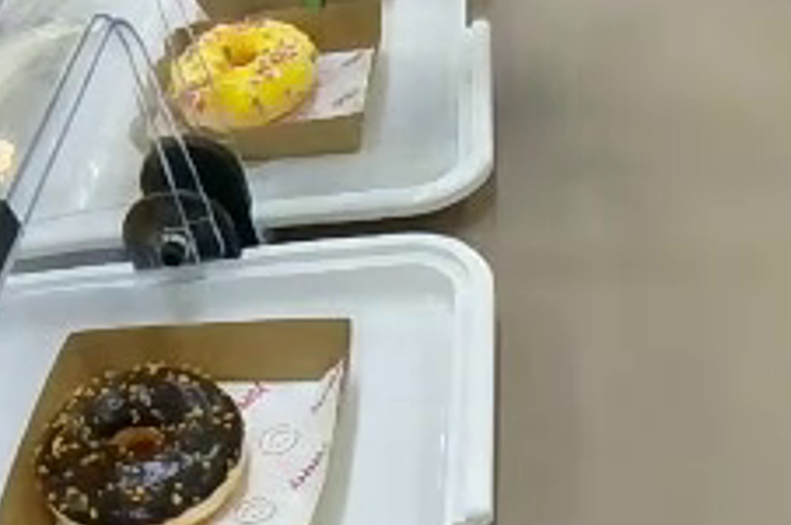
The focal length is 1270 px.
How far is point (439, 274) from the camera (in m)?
0.59
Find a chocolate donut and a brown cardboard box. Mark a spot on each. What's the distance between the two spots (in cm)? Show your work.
Chocolate donut: pixel (141, 456), depth ≈ 54.5 cm
Brown cardboard box: pixel (274, 351), depth ≈ 58.4 cm
Difference across the image ≈ 7.4 cm
Depth difference = 58.4 - 54.5 = 3.9 cm
Straight-line distance = √(difference across the image² + depth difference²) = √(7.4² + 3.9²) = 8.4 cm
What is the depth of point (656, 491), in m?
0.51
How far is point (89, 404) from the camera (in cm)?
57.3
